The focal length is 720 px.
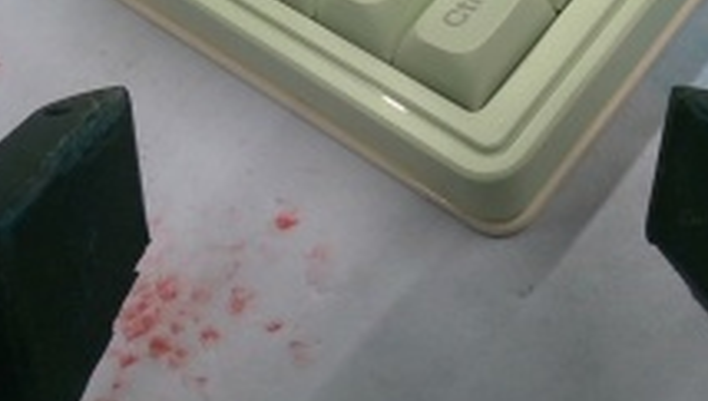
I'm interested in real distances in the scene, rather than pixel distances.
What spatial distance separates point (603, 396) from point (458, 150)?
1.75 inches

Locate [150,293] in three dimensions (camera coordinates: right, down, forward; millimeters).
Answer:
(-41, 18, 145)

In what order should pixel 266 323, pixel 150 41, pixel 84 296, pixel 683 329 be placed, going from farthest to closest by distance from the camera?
pixel 150 41 → pixel 266 323 → pixel 683 329 → pixel 84 296

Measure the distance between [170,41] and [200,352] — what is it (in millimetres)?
79

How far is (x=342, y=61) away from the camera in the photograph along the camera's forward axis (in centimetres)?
12.5

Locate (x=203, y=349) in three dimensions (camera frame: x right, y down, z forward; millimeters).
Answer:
(-28, 28, 136)

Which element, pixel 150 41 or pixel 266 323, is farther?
pixel 150 41

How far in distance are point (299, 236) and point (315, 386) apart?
2.9 cm

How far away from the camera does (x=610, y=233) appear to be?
0.123 metres

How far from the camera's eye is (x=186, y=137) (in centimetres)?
15.9

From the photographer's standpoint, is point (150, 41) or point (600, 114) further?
point (150, 41)

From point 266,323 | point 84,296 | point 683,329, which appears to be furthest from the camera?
point 266,323

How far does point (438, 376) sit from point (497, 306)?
1.6 cm

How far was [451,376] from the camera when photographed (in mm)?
121

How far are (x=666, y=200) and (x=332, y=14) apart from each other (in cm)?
6.4

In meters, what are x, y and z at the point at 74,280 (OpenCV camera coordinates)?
(-0.033, 0.009, 0.085)

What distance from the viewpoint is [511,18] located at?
0.372 feet

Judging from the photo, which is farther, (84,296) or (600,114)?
(600,114)

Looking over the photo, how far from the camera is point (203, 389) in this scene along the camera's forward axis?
0.132m

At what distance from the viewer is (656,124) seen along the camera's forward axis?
12.9cm

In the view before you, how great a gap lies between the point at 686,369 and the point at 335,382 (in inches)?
2.24

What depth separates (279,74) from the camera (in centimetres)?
14.2

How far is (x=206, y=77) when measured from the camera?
16.5 centimetres
